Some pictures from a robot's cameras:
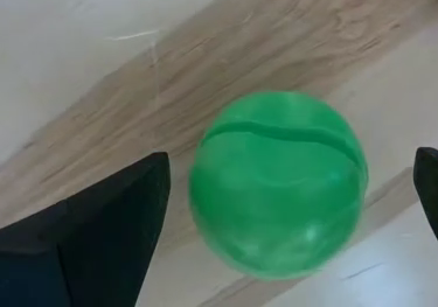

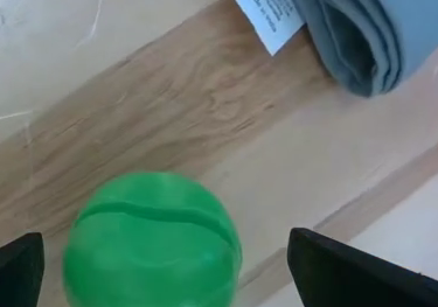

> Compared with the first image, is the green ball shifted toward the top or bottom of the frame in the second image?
Bottom
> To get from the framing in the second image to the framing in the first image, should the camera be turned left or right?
Left
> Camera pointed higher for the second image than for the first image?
Yes
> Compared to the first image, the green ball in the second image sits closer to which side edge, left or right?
Left
